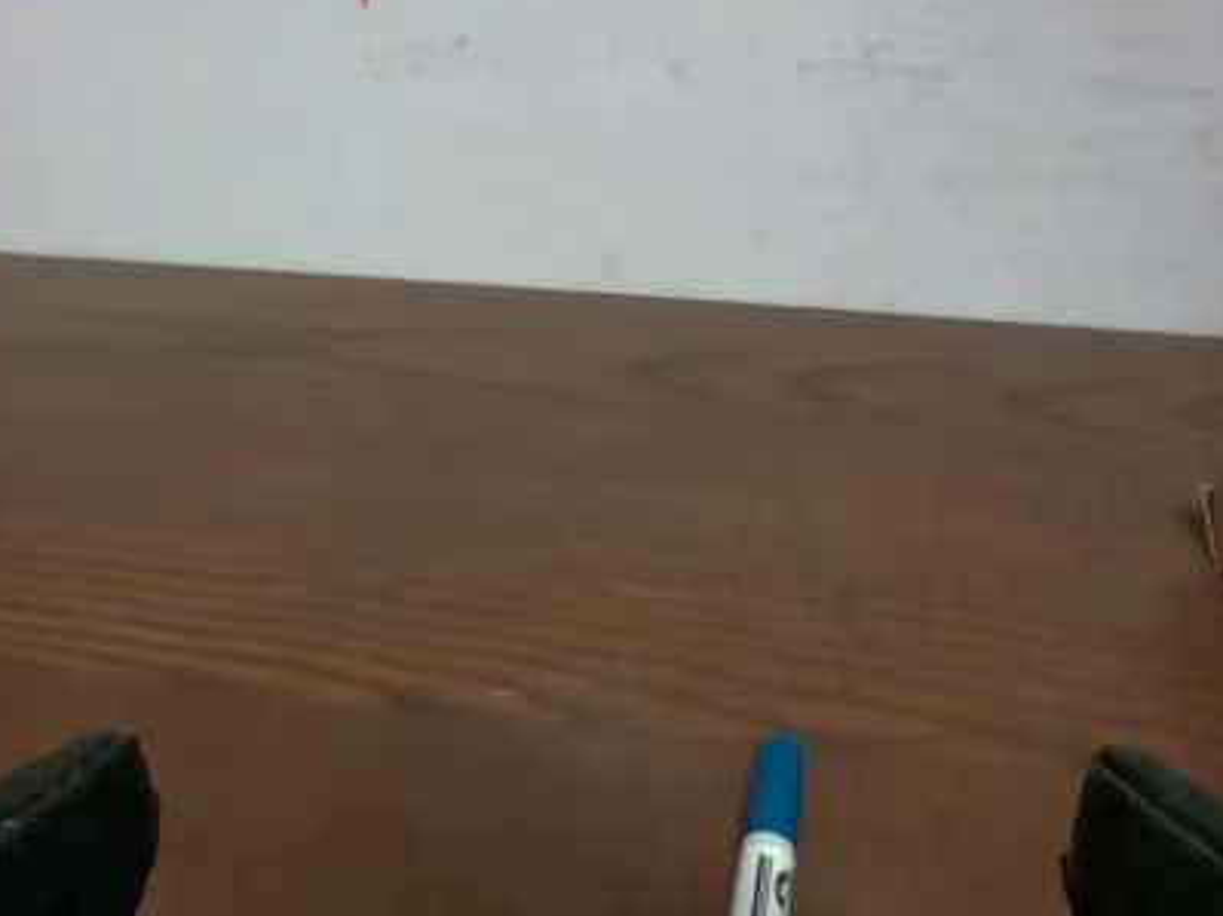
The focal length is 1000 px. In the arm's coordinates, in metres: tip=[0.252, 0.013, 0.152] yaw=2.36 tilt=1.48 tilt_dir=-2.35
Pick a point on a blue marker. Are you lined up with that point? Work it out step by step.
Blue marker: pixel (767, 853)
Spot straight below the gripper: below the picture
Offset right in the picture ≈ 0.048 m
Offset up in the picture ≈ 0.109 m
Picture right, in the arm's axes = (cos(yaw), sin(yaw)) = (cos(2.36), sin(2.36)) = (-0.710, 0.704)
Picture up, in the arm's axes = (-sin(yaw), cos(yaw)) = (-0.704, -0.710)
Move = offset right * picture right + offset up * picture up = 0.048 * (-0.710, 0.704) + 0.109 * (-0.704, -0.710) = (-0.111, -0.044) m
Target = tip + move = (0.252, 0.013) + (-0.111, -0.044) = (0.141, -0.031) m
Length of the move = sqrt((-0.111)^2 + (-0.044)^2) = 0.119 m
Lined up (within 0.02 m)? 0.119 >= 0.02, so no
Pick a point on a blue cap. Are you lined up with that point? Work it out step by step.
Blue cap: pixel (780, 755)
Spot straight below the gripper: below the picture
Offset right in the picture ≈ 0.059 m
Offset up in the picture ≈ 0.148 m
Picture right, in the arm's axes = (cos(yaw), sin(yaw)) = (cos(2.36), sin(2.36)) = (-0.710, 0.704)
Picture up, in the arm's axes = (-sin(yaw), cos(yaw)) = (-0.704, -0.710)
Move = offset right * picture right + offset up * picture up = 0.059 * (-0.710, 0.704) + 0.148 * (-0.704, -0.710) = (-0.146, -0.064) m
Target = tip + move = (0.252, 0.013) + (-0.146, -0.064) = (0.106, -0.051) m
Length of the move = sqrt((-0.146)^2 + (-0.064)^2) = 0.159 m
Lined up (within 0.02 m)? 0.159 >= 0.02, so no
